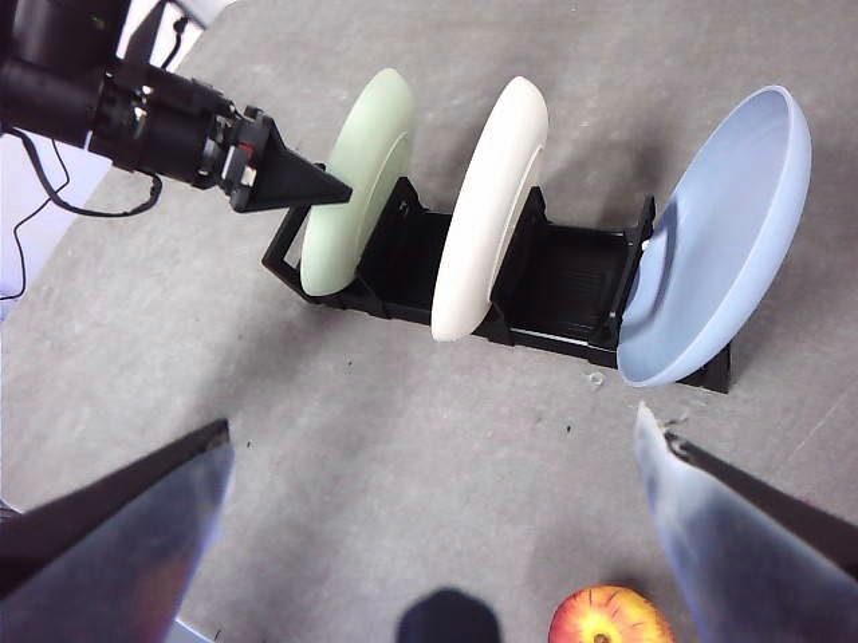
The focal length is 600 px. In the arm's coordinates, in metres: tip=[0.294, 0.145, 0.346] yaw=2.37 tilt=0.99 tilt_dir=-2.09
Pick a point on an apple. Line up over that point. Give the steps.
Apple: at (610, 620)
Going straight down, the gripper lands at: (598, 606)
Offset right in the picture ≈ 0.006 m
Offset up in the picture ≈ -0.008 m
Picture right, in the arm's axes = (cos(yaw), sin(yaw)) = (cos(2.37), sin(2.37)) = (-0.717, 0.697)
Picture up, in the arm's axes = (-sin(yaw), cos(yaw)) = (-0.697, -0.717)
Move = offset right × picture right + offset up × picture up = 0.006 × (-0.717, 0.697) + (-0.008) × (-0.697, -0.717) = (0.001, 0.010) m
Target = tip + move = (0.294, 0.145) + (0.001, 0.010) = (0.295, 0.155) m
Distance to move = √(0.001² + 0.010²) = 0.010 m
Already lined up (within 0.02 m)? 0.010 < 0.02, so yes
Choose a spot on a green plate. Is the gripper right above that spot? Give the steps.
Green plate: at (359, 176)
Going straight down, the gripper lands at: (598, 606)
Offset right in the picture ≈ -0.121 m
Offset up in the picture ≈ 0.276 m
Picture right, in the arm's axes = (cos(yaw), sin(yaw)) = (cos(2.37), sin(2.37)) = (-0.717, 0.697)
Picture up, in the arm's axes = (-sin(yaw), cos(yaw)) = (-0.697, -0.717)
Move = offset right × picture right + offset up × picture up = -0.121 × (-0.717, 0.697) + 0.276 × (-0.697, -0.717) = (-0.106, -0.282) m
Target = tip + move = (0.294, 0.145) + (-0.106, -0.282) = (0.188, -0.137) m
Distance to move = √((-0.106)² + (-0.282)²) = 0.301 m
Lined up (within 0.02 m)? 0.301 ≥ 0.02, so no
